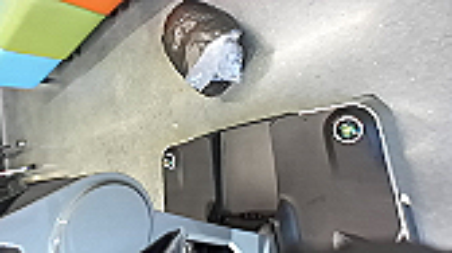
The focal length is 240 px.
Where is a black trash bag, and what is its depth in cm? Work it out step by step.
Pixel: (203, 33)
Edges: (176, 64), (237, 24)
Span in the image = sqrt((237 - 176)^2 + (64 - 24)^2) = 73 px
Actual span ≈ 24.9 cm
Distance from the camera = focal length * actual span / span in the image = 240 * 24.9 / 73 = 81.9 cm
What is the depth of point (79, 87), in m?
1.723
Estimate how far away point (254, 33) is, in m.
0.915
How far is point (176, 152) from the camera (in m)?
0.787
